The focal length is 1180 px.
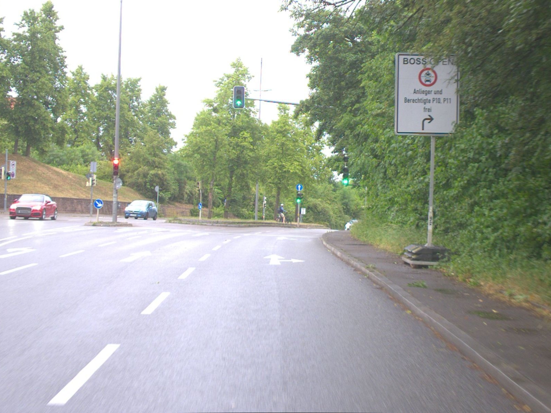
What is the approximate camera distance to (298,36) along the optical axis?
4570 cm

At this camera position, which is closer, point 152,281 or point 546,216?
point 546,216

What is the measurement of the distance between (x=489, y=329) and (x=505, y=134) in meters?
8.59

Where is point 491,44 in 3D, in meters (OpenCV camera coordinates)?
(2.69, -2.01, 14.72)

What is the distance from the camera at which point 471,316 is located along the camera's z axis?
43.6ft

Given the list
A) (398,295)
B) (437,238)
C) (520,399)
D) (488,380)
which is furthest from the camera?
(437,238)

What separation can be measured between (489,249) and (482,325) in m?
6.25

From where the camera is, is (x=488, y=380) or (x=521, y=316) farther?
(x=521, y=316)

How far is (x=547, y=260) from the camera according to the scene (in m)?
15.5

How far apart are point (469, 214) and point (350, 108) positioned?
87.1 ft

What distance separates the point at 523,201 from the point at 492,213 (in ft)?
2.99

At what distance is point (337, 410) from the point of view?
7973 millimetres

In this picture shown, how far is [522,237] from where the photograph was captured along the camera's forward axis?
19.9 meters

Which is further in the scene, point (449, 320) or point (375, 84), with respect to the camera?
point (375, 84)

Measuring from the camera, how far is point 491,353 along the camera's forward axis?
10.2 meters

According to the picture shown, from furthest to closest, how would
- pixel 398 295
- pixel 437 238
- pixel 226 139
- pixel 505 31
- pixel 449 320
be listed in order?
pixel 226 139 → pixel 437 238 → pixel 398 295 → pixel 505 31 → pixel 449 320

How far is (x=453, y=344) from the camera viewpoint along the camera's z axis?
11468mm

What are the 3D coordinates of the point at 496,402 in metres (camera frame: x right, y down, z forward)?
(1.56, 1.38, 8.36)

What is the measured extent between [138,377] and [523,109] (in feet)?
38.8

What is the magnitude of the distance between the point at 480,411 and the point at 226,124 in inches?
2797

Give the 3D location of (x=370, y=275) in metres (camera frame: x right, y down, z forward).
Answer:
(1.66, 1.21, 20.68)

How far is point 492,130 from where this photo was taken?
66.8 feet

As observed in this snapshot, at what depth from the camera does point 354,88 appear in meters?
44.2
